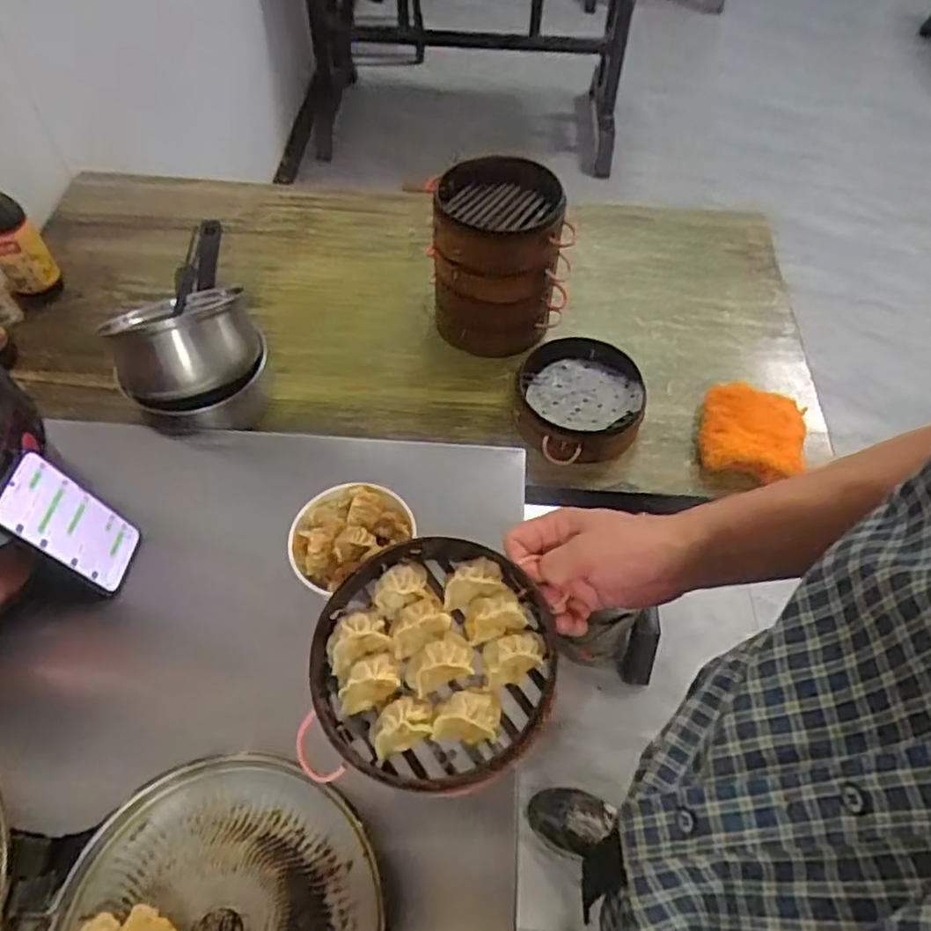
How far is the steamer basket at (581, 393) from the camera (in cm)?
89.1
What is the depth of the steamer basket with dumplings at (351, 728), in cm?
47.0
